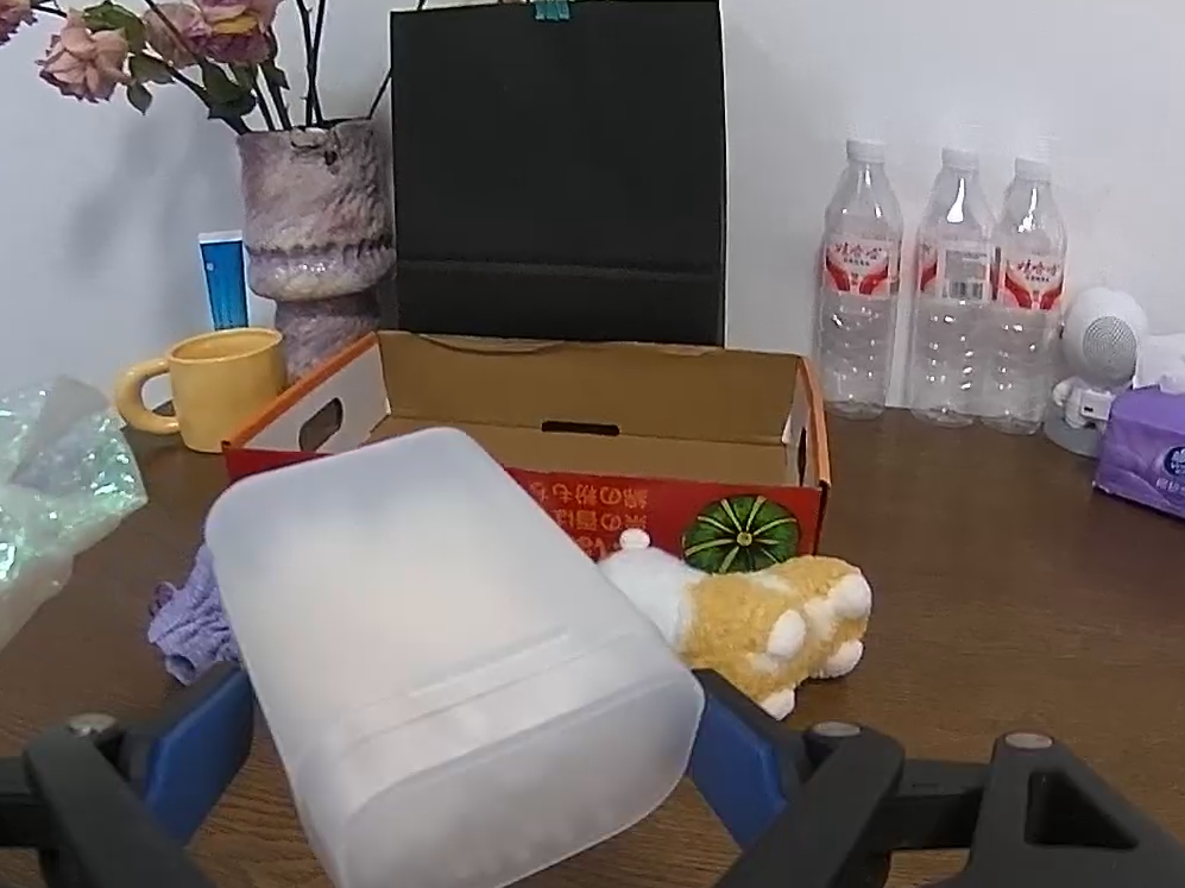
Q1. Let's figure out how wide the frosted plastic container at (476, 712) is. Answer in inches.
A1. 2.1 in

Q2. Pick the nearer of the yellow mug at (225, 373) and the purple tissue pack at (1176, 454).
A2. The purple tissue pack

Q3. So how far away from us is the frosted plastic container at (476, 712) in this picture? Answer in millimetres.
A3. 113 mm

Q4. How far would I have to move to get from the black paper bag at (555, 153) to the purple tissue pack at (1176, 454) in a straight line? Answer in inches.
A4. 19.8 in

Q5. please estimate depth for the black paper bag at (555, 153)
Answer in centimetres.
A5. 61.8 cm

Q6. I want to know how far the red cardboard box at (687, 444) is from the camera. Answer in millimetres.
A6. 639 mm

